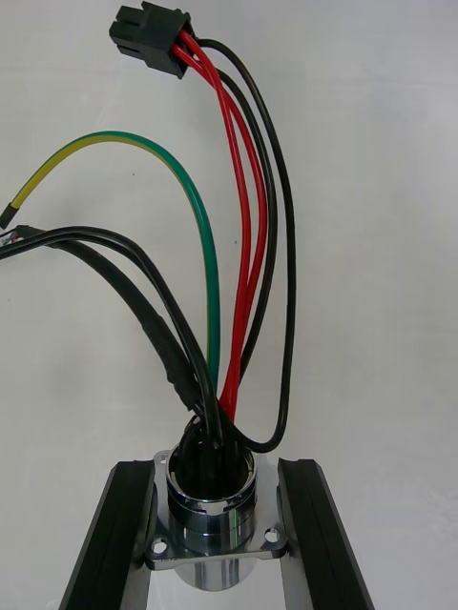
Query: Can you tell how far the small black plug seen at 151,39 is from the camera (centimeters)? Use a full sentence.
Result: The estimated depth of the small black plug seen at 151,39 from the camera is 11.6 cm.
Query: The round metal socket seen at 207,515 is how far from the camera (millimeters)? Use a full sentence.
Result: Seen from the camera, the round metal socket seen at 207,515 lies at a depth of 84 mm.
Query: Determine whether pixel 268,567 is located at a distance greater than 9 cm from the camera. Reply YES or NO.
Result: YES
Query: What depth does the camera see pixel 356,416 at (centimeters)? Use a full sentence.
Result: The estimated depth of pixel 356,416 from the camera is 21.2 cm.
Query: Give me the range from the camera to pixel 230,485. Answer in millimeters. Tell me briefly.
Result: Measured from the camera, pixel 230,485 is 92 mm away.
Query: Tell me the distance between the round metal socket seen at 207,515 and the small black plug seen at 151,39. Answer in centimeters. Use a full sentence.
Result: The small black plug seen at 151,39 lies at a distance from the round metal socket seen at 207,515 of about 13.6 cm.
